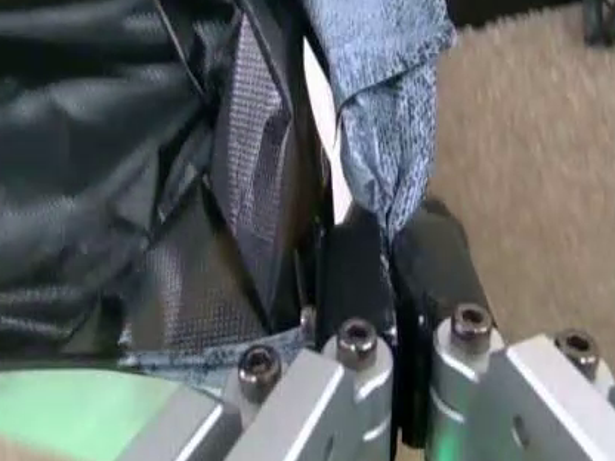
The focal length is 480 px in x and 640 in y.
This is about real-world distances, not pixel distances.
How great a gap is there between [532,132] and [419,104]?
1.126 ft

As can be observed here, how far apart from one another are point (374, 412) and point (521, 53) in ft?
1.421

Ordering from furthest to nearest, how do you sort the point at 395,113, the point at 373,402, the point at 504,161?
1. the point at 504,161
2. the point at 395,113
3. the point at 373,402

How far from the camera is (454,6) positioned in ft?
1.510

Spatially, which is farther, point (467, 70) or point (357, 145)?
point (467, 70)

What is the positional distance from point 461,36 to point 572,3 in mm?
107

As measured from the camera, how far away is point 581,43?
0.429 metres

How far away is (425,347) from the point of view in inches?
3.77

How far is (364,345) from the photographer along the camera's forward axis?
0.287 feet

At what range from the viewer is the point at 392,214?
117 mm

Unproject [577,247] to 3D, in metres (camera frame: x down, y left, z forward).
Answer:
(0.010, -0.206, 0.357)

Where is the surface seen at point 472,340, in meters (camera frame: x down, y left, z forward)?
(0.015, -0.030, 0.088)

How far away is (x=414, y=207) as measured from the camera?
0.385 ft

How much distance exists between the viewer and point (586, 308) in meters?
0.337

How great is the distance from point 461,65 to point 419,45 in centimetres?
38.1

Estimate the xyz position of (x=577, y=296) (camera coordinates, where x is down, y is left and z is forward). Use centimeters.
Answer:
(3.6, -19.7, 34.2)

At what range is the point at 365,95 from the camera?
11.4 cm

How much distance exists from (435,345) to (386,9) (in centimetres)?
6.1

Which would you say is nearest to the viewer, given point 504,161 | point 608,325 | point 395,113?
point 395,113

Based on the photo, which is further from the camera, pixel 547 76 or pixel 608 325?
pixel 547 76

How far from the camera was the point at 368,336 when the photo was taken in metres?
0.089

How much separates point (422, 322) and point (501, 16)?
440 mm
